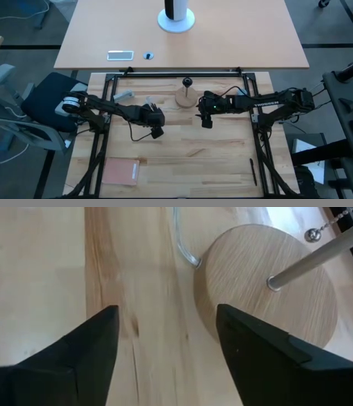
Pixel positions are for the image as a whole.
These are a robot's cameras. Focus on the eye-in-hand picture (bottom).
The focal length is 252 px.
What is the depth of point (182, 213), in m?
0.294
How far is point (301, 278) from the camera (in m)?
0.247
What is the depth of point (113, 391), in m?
0.204
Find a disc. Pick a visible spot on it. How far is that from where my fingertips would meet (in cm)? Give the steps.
Where the fingertips would meet: at (175, 314), depth ≈ 10.9 cm
Disc: at (264, 289), depth ≈ 23.4 cm
Forward = object depth − fingertip depth = 23.4 − 10.9 = 12.5 cm
Right of the fingertips ≈ 9.5 cm
Down from the fingertips ≈ -0.2 cm
Straight-line distance = √(forward² + right² + down²) = √(12.5² + 9.5² + (-0.2)²) = 15.7 cm
